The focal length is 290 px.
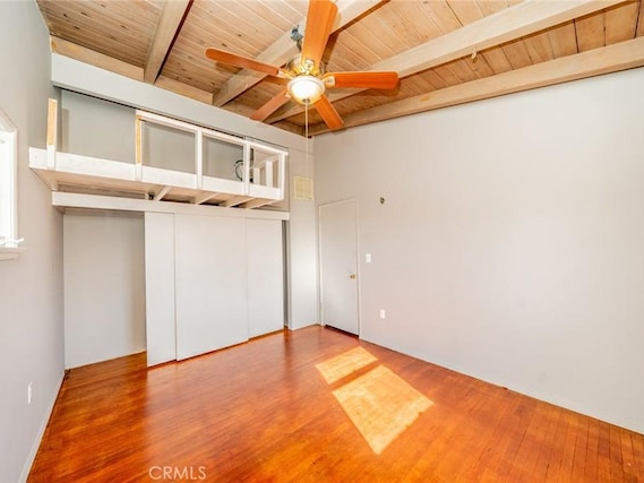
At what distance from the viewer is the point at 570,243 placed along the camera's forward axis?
245cm

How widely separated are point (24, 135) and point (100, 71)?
136 centimetres

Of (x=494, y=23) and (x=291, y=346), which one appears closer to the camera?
(x=494, y=23)

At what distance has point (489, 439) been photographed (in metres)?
2.10

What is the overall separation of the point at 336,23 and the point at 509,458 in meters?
3.35

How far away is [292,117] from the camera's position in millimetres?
4362

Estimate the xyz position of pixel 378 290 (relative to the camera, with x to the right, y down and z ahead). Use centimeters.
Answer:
(78, 67, 394)

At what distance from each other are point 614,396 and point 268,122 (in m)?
4.90

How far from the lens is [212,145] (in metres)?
4.14

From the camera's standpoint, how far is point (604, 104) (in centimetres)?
230

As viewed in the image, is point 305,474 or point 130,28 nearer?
point 305,474

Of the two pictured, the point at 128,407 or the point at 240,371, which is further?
the point at 240,371

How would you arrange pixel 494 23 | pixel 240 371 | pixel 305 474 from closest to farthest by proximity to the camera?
pixel 305 474, pixel 494 23, pixel 240 371

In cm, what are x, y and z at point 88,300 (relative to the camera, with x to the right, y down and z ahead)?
(-276, 70, 346)

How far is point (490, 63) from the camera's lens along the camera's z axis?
2.69m

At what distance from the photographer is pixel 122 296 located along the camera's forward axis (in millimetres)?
3677

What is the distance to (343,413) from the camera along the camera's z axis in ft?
8.02

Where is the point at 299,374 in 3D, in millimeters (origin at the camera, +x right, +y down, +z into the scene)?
(-244, 1455, 3135)

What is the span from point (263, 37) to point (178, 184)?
159 cm

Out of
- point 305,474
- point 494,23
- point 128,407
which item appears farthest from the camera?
point 128,407

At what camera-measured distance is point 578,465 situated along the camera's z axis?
6.10ft

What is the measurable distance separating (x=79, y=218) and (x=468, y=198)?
174 inches

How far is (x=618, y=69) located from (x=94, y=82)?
4.65 m
